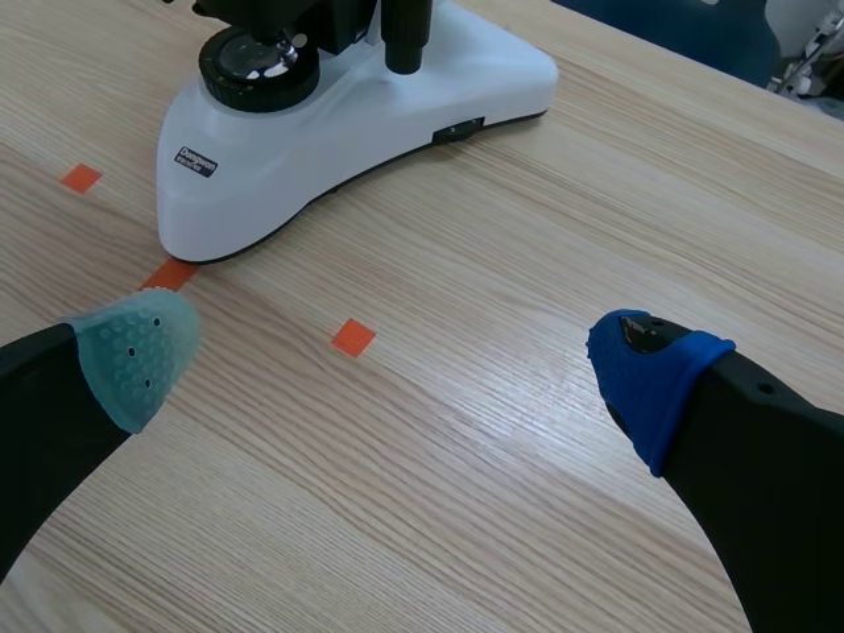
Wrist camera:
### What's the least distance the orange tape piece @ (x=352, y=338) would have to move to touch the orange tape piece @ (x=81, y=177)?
20 centimetres

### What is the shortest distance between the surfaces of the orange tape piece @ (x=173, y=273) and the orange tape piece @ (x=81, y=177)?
8 centimetres

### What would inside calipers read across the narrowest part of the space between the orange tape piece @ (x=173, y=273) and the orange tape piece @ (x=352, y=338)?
10 centimetres

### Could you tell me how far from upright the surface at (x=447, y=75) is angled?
73°

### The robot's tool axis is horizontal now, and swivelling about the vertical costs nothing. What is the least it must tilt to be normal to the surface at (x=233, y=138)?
56°

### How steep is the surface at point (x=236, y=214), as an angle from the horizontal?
78°

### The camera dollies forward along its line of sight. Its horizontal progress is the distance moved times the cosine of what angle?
63°

